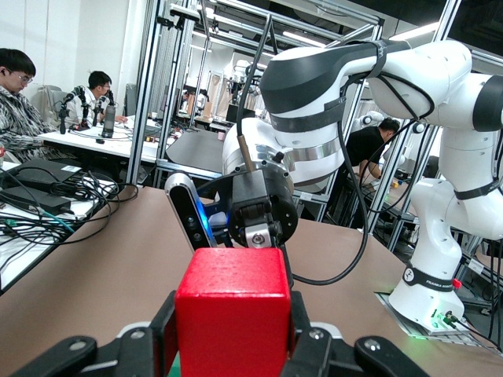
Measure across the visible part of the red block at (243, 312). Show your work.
Actual span: about 4.9 cm
Edges: (175, 312), (289, 312)
Span in the image = 289 - 175 = 114 px
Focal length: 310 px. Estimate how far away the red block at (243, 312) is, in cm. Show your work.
Distance = focal length * actual span / span in the image = 310 * 4.9 / 114 = 13.3 cm
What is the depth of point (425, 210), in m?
0.86
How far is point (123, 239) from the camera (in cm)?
92.3
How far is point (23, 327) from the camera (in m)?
0.54
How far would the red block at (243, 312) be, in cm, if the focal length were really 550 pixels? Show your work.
Distance = focal length * actual span / span in the image = 550 * 4.9 / 114 = 23.6 cm
